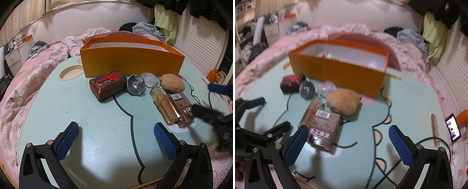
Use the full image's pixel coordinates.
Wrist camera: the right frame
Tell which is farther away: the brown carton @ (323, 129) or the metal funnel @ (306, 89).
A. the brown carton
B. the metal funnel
B
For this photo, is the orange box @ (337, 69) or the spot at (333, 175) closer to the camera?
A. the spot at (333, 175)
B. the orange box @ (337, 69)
A
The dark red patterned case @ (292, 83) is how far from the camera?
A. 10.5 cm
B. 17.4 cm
B
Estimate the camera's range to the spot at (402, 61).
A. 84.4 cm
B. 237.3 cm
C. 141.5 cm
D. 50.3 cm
D
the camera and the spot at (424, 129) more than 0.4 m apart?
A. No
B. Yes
A
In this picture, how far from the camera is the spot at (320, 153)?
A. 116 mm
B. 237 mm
A
